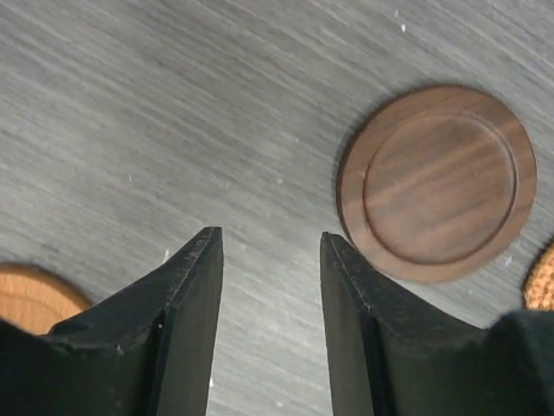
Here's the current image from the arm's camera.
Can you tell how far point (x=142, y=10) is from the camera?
about 19 cm
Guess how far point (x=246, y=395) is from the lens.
about 24 cm
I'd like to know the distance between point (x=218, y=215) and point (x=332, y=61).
about 8 cm
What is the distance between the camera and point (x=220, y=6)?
about 19 cm
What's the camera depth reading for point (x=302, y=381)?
about 24 cm
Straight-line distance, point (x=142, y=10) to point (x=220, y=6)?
about 3 cm
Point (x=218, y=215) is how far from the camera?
about 21 cm
